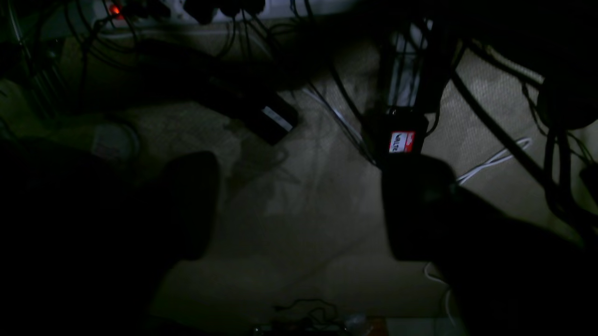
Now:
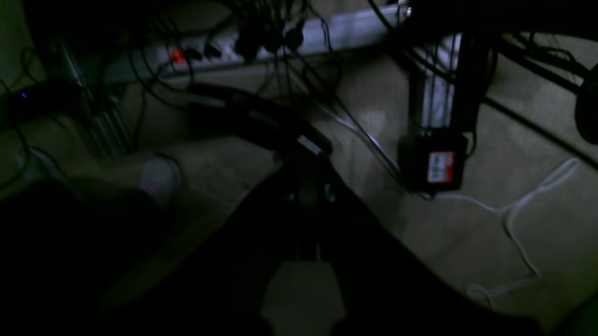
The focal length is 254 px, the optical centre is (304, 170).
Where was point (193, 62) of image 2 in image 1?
[137, 19]
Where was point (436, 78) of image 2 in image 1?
[406, 56]
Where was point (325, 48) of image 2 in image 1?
[291, 13]
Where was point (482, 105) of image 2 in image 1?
[448, 85]
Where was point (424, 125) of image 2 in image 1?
[390, 103]
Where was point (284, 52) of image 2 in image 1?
[243, 16]
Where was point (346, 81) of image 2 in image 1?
[314, 50]
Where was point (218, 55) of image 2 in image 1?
[167, 12]
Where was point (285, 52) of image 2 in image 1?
[244, 17]
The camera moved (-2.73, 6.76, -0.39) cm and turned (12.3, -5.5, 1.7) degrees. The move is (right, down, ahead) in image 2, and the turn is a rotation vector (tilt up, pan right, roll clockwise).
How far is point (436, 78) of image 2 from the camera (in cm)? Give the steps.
In image 1: (406, 56)
Lens distortion: small
Corrected for the turn = (406, 56) rotated by (-12.3, 5.5, -1.7) degrees = (424, 110)
Parallax in y = 110 − 78 = 32 px
Pixels from centre = 110 − 170 = -60 px
Depth = (focal length × move down − pixels from centre × move ahead) ÷ parallax = (254 × 6.76 − (-60) × (-0.39)) ÷ 32 = (1717.04 − 23.4) ÷ 32 = 1693.64 ÷ 32 = 52.9 cm
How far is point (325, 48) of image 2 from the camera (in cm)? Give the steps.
In image 1: (291, 13)
Lens distortion: small
Corrected for the turn = (291, 13) rotated by (-12.3, 5.5, -1.7) degrees = (312, 81)
Parallax in y = 81 − 48 = 33 px
Pixels from centre = 81 − 170 = -89 px
Depth = (focal length × move down − pixels from centre × move ahead) ÷ parallax = (254 × 6.76 − (-89) × (-0.39)) ÷ 33 = (1717.04 − 34.71) ÷ 33 = 1682.33 ÷ 33 = 51.0 cm
